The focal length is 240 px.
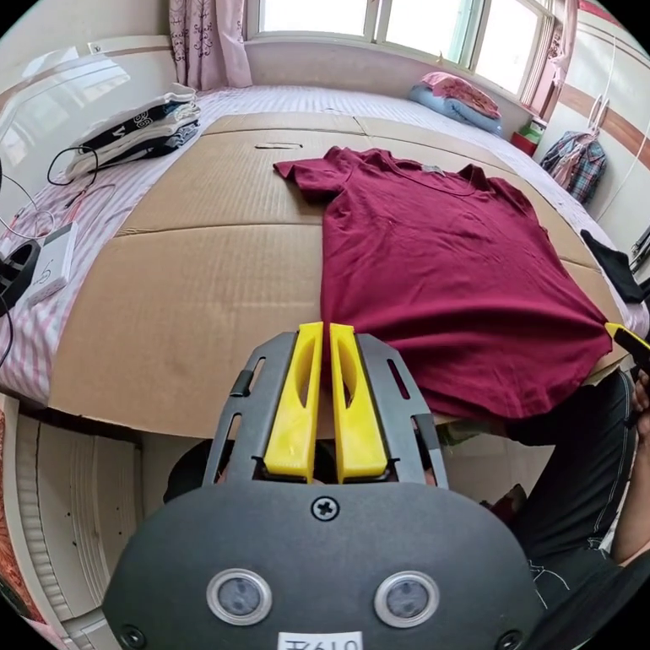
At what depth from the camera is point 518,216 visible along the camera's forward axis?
0.501m

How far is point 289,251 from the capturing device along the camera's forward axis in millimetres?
346

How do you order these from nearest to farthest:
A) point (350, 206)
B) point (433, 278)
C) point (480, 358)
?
point (480, 358) → point (433, 278) → point (350, 206)

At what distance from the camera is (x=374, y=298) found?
299 mm

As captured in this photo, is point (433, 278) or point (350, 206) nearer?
point (433, 278)

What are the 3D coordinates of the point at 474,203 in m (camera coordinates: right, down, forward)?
(0.384, -0.309, 0.494)

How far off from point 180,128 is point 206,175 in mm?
452

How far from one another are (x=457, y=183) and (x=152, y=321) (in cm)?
77.3

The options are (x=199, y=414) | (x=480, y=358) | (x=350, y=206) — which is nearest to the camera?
(x=199, y=414)

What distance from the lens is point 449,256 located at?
36.0 centimetres

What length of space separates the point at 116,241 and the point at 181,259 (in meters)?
0.192

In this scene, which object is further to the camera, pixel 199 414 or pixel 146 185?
pixel 146 185

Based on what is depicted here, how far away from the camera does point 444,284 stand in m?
0.325

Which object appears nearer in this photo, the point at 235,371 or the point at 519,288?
the point at 235,371

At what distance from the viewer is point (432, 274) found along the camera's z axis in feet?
1.087

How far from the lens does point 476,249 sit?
38.8cm

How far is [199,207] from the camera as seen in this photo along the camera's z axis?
0.394 m

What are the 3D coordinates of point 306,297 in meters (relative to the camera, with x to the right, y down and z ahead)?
(-0.023, -0.036, 0.305)

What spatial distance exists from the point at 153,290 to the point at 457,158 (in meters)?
1.081

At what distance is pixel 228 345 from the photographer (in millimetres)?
260

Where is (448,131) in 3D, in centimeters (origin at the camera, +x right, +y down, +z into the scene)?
(80.1, -122.8, 110.2)

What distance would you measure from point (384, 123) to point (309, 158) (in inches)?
27.37

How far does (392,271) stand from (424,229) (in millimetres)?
144
